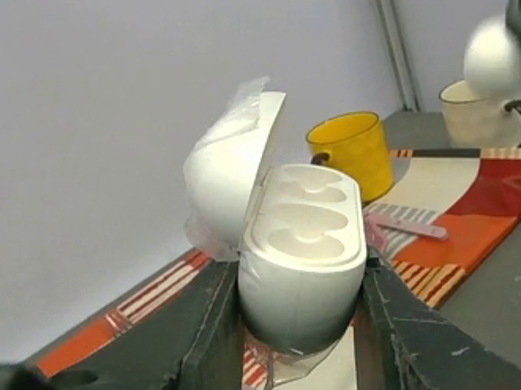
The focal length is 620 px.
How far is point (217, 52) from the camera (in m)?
0.798
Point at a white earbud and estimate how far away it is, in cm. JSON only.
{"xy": [496, 63], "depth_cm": 13.2}
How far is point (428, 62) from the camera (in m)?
0.978
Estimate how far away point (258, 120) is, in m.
0.129
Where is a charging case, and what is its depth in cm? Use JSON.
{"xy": [292, 221], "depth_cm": 12.3}
